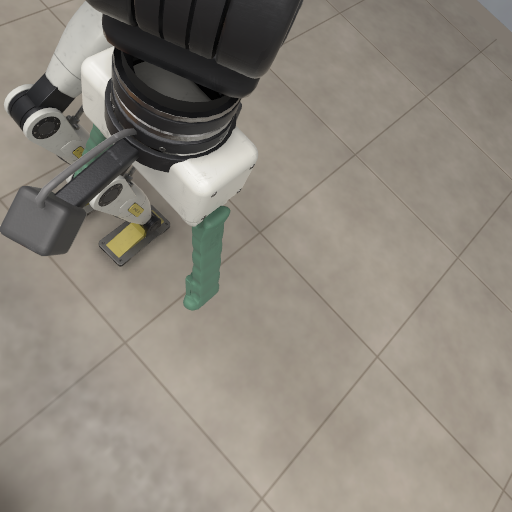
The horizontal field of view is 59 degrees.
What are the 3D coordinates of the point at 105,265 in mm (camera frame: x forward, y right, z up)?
(1412, -474, -30)

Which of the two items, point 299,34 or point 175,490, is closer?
point 175,490

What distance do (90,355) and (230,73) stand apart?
1253mm

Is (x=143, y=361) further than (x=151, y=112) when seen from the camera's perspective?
Yes

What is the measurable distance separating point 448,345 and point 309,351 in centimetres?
56.0

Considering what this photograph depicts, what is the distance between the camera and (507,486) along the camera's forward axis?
151.3 centimetres

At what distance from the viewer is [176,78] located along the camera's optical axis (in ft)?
0.81

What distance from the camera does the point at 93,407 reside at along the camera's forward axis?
125.0 cm

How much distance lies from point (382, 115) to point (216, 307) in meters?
1.21

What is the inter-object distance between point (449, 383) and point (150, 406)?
104.3 centimetres

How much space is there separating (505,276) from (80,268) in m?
1.66

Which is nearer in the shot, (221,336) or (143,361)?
(143,361)

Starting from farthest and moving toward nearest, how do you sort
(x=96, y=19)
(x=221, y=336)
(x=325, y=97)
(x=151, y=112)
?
(x=325, y=97) → (x=221, y=336) → (x=96, y=19) → (x=151, y=112)

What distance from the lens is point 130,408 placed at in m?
1.27

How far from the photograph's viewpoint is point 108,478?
119.5 cm

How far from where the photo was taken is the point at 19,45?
5.349ft

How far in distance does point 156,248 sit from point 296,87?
986 mm

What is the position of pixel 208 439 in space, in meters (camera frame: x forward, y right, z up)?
(1.303, -0.138, -0.533)

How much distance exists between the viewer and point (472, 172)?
6.759 feet

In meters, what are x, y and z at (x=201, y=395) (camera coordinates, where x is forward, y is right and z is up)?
(1.344, -0.163, -0.418)

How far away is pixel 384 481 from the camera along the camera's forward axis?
4.598 ft

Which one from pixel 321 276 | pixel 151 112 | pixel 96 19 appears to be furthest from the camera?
pixel 321 276

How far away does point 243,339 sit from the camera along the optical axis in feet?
4.75
